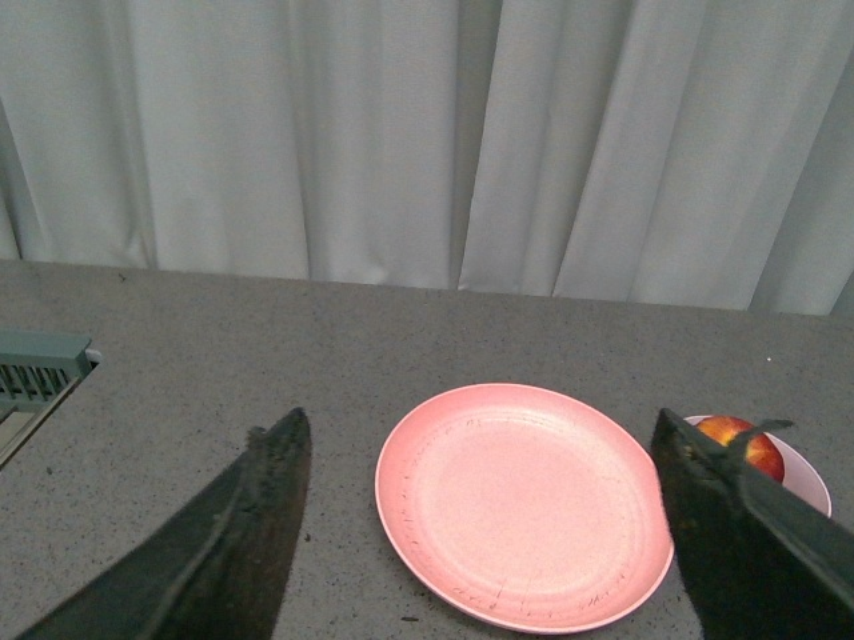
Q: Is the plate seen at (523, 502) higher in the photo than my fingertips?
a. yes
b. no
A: b
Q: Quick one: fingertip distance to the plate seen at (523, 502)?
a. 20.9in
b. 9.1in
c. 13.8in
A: c
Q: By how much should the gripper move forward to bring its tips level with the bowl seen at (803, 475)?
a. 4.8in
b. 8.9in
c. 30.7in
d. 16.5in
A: b
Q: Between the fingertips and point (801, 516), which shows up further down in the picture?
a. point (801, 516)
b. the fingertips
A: a
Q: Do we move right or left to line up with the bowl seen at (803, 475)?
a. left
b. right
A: b
